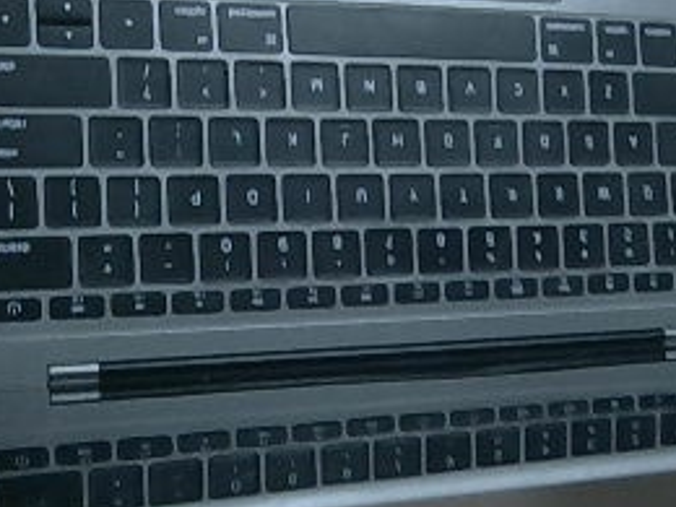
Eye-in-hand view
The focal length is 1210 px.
**What distance separates pixel (391,250) from pixel (552,331)?
(A) 67 mm
(B) 124 mm**
(A)

**Pixel (9,318) is how far from the camera?
(A) 365 mm
(B) 218 mm
(C) 610 mm
(D) 1022 mm**
(A)

**Less than 180 mm from the camera: is that where pixel (552,331) is?
(A) No
(B) Yes**
(A)

**What's the range from the camera to pixel (232,326)?
(A) 624 mm
(B) 387 mm
(C) 240 mm**
(B)

**I'd like the distance from the camera to pixel (271,131).
(A) 396 mm
(B) 220 mm**
(A)

**what is distance of pixel (391,250) to the camera
(A) 406 mm
(B) 270 mm**
(A)

**If you measured straight from pixel (9,318) to pixel (180,282) with a ruler, what would you get?
(A) 31 mm
(B) 53 mm**
(B)

